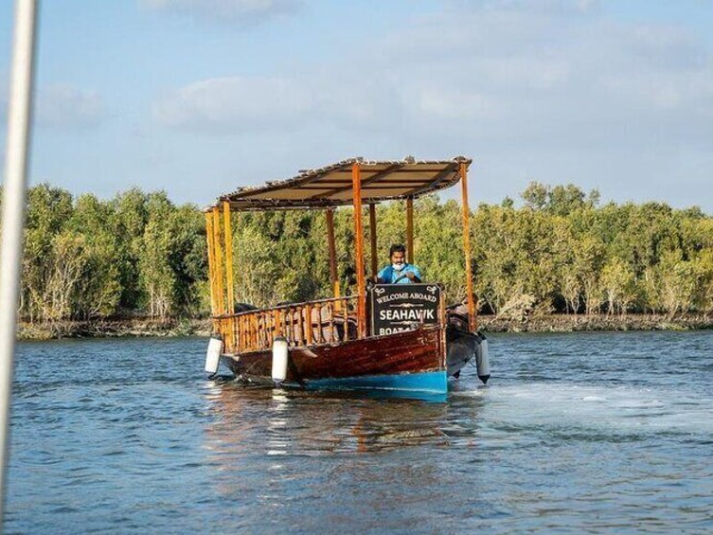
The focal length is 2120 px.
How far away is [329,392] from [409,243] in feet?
20.7

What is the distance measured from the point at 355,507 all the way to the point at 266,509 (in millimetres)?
791

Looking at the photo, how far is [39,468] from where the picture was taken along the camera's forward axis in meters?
24.5

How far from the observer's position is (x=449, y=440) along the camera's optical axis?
2714 cm

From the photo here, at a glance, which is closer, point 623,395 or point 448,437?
point 448,437

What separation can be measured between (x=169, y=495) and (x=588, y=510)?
4.37 metres

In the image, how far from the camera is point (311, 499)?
1963 cm

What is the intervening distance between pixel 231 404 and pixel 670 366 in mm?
23795

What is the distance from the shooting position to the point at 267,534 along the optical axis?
668 inches

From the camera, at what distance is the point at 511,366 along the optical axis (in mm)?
59945

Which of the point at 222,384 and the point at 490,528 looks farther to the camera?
the point at 222,384

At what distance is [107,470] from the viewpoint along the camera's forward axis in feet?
78.9

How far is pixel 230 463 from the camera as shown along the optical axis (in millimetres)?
24392

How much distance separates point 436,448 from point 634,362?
3991cm

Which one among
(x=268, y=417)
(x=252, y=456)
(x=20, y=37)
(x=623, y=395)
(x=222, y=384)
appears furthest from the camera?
(x=222, y=384)

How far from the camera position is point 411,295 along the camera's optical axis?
1424 inches

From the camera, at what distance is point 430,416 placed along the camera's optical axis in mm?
32455

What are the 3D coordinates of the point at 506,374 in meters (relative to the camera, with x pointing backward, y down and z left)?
(-52.59, 2.65, -3.71)

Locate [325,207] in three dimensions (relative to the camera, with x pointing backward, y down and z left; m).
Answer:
(-46.25, -1.30, 0.68)

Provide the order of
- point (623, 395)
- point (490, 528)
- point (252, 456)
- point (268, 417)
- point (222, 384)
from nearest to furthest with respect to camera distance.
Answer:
point (490, 528), point (252, 456), point (268, 417), point (623, 395), point (222, 384)

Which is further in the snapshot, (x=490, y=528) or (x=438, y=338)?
(x=438, y=338)

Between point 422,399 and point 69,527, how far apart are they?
1878cm

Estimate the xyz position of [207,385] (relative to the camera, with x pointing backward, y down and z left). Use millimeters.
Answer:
(-48474, 2706, 3398)
